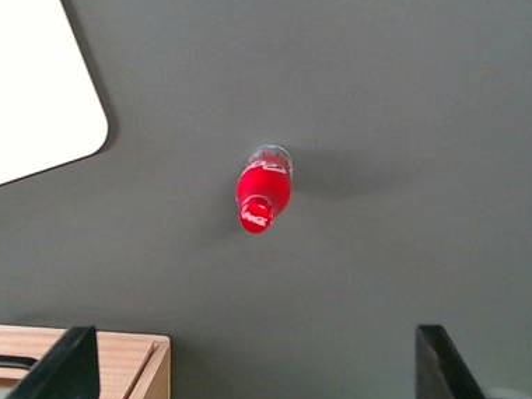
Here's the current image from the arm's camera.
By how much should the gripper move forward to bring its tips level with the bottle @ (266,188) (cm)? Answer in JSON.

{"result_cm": 33.2}

